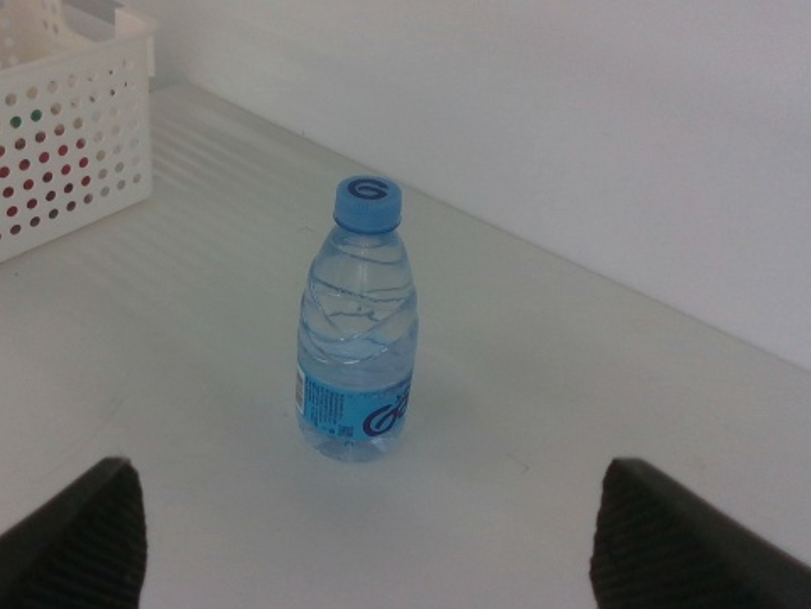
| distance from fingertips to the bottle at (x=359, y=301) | 253 millimeters |
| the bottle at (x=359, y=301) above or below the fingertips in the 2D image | above |
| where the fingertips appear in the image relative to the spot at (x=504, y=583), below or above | above |
